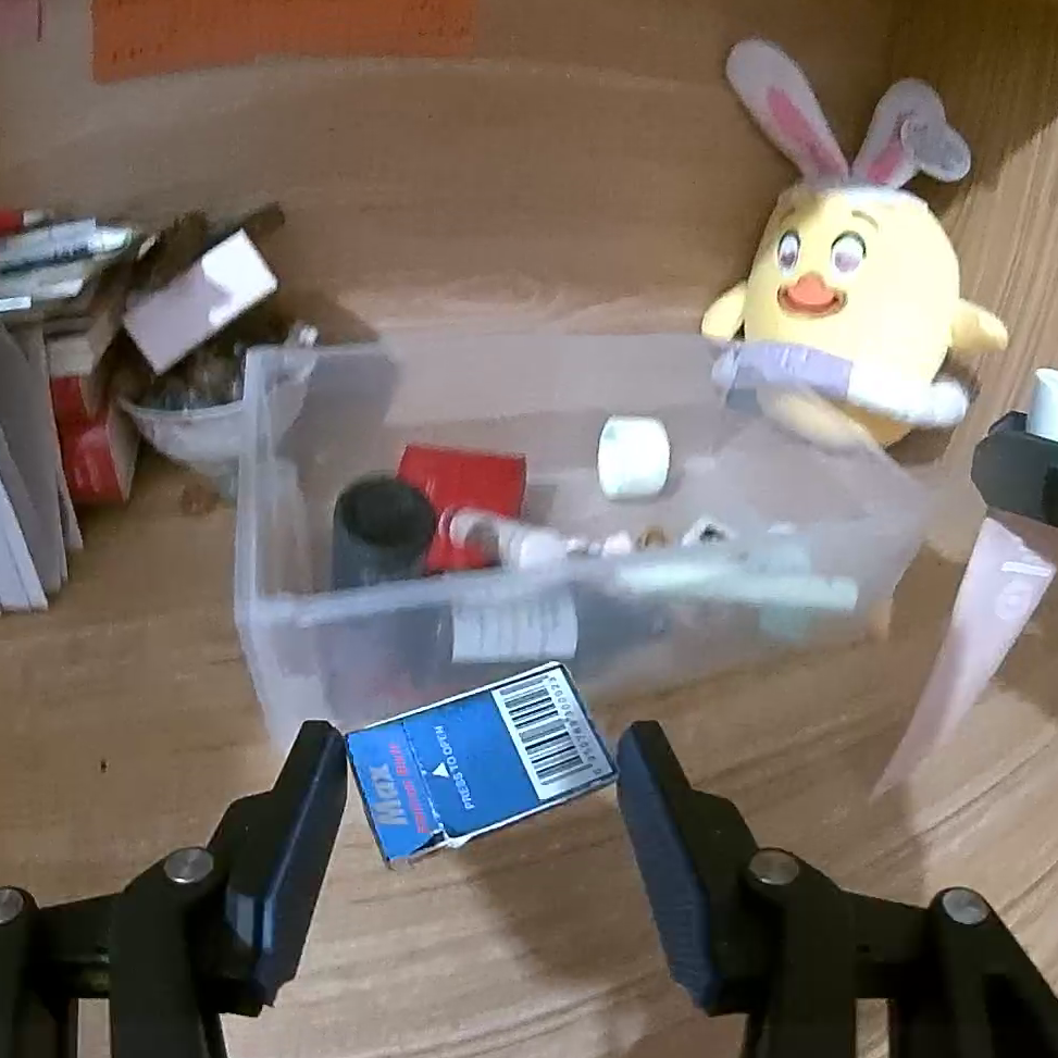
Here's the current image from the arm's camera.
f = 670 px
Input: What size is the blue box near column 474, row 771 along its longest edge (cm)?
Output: 4.7 centimeters
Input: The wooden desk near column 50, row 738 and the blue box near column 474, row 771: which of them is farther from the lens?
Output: the wooden desk
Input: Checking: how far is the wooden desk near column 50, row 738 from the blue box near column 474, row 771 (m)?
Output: 0.184 meters
